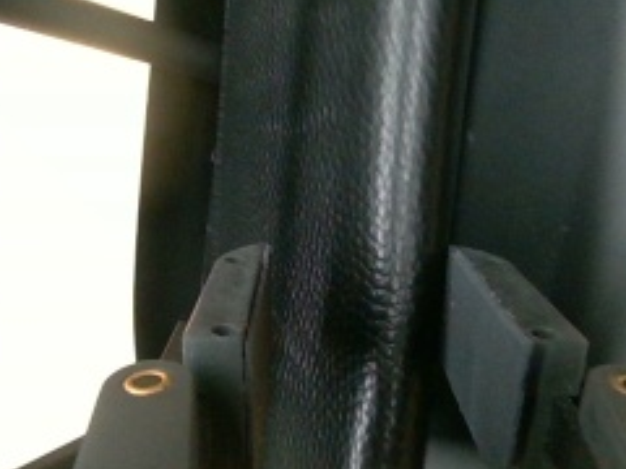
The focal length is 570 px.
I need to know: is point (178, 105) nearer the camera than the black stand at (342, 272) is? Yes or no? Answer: No
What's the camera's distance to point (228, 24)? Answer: About 17.6 cm
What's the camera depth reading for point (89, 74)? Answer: About 26.1 cm
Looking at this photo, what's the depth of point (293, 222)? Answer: About 14.2 cm
